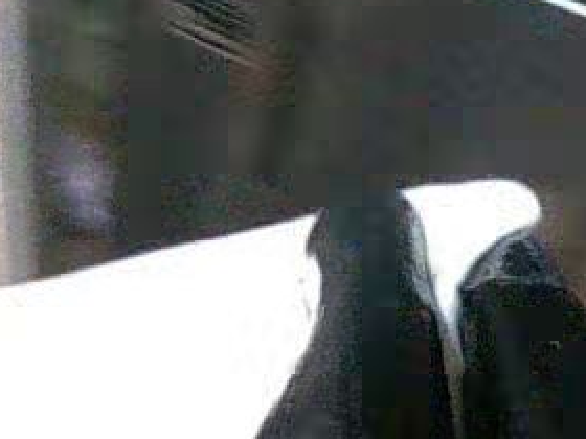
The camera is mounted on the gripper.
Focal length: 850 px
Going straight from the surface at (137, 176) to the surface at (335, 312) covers 10.9 inches.
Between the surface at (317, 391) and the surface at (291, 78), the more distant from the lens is the surface at (291, 78).
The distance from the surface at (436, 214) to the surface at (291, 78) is 8.1 inches.
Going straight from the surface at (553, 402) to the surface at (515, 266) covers 0.7 inches.
